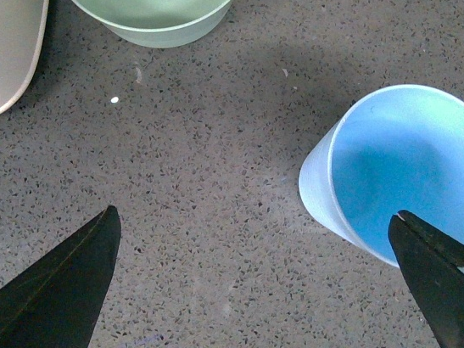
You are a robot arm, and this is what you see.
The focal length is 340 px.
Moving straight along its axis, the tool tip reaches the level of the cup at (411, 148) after 7.8 cm.
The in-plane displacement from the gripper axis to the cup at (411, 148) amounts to 9.2 cm to the right and 2.0 cm down.
